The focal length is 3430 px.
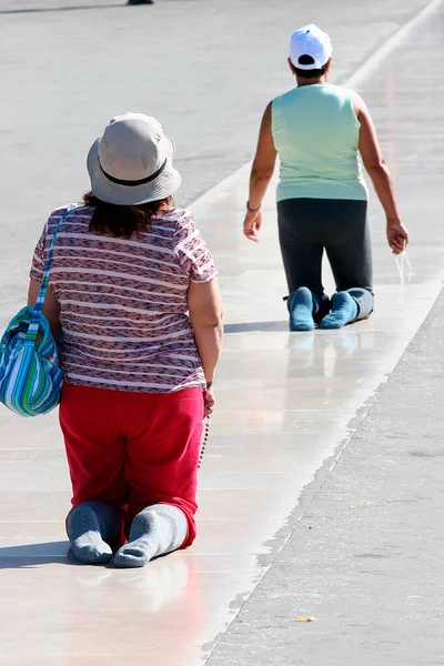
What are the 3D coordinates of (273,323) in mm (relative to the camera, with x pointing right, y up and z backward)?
(286, 52, -19000)

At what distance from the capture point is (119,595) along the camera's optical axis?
10.2 meters

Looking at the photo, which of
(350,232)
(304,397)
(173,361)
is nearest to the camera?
(173,361)

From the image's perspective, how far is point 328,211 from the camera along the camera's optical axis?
1842 cm

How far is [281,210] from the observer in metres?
18.7

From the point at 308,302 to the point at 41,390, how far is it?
7.76 metres

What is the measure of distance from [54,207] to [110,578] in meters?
17.3

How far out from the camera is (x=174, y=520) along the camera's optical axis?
36.0ft

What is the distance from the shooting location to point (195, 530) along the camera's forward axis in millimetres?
11367

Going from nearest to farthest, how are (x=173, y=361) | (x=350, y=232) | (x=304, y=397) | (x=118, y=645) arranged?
(x=118, y=645), (x=173, y=361), (x=304, y=397), (x=350, y=232)

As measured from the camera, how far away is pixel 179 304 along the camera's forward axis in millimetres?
10984

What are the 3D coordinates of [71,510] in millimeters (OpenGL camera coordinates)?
(-488, -575, -11148)

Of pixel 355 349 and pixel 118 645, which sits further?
pixel 355 349

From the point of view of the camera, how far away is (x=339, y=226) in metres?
18.5

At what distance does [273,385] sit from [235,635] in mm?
6584

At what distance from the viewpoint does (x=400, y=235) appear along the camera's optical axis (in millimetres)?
18078

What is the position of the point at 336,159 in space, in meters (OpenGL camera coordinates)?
(0.61, 0.93, -18.33)

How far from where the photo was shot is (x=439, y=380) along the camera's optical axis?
16.1 m

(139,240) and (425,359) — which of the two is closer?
(139,240)

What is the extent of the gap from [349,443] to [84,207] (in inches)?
119

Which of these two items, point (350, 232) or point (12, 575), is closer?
point (12, 575)

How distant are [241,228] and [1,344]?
14158 mm

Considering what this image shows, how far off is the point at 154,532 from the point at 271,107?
25.5 feet
